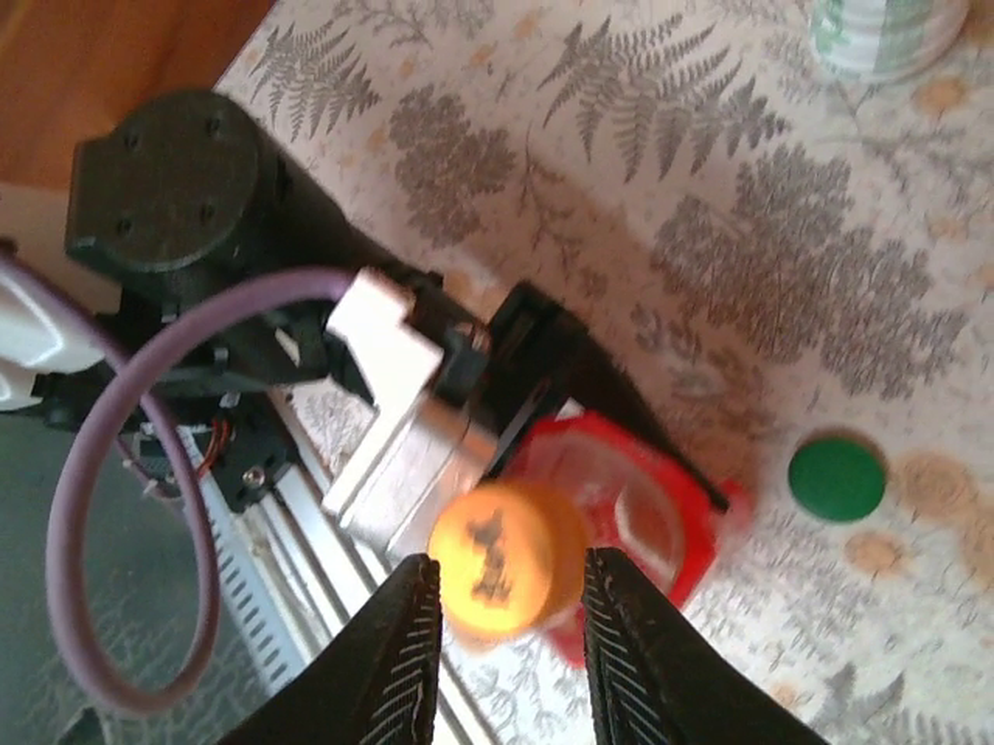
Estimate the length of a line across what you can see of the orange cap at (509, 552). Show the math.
Real size ≈ 2.7 cm
Edge pixels: (492, 484), (529, 626)
Size in the image = √((529 - 492)² + (626 - 484)²) = 147 px
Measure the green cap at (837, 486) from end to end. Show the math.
Real size ≈ 3.8 cm
Edge pixels: (837, 436), (837, 520)
Size in the image = 520 - 436 = 84 px
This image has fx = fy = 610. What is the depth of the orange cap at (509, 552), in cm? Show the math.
Depth = focal length × real size / size in the image = 610 × 2.7 / 147 = 11.2 cm
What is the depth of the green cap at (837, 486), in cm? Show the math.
Depth = focal length × real size / size in the image = 610 × 3.8 / 84 = 27.6 cm
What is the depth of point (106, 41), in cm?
52.7
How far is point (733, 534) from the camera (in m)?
0.299
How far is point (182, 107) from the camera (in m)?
0.173
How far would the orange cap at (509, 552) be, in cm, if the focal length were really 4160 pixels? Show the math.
Depth = focal length × real size / size in the image = 4160 × 2.7 / 147 = 76.4 cm
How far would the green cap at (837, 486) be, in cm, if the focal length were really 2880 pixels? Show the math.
Depth = focal length × real size / size in the image = 2880 × 3.8 / 84 = 130.3 cm
